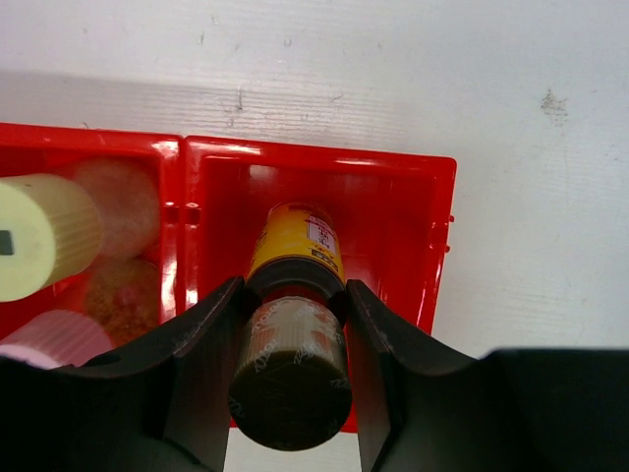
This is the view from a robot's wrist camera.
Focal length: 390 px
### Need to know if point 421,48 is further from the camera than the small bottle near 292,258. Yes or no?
yes

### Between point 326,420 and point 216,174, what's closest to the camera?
Point 326,420 is in front.

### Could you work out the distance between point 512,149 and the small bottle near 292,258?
It comes to 18.1 centimetres.

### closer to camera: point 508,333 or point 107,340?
Point 107,340 is the nearer one.

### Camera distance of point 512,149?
It's 23.9 centimetres away.

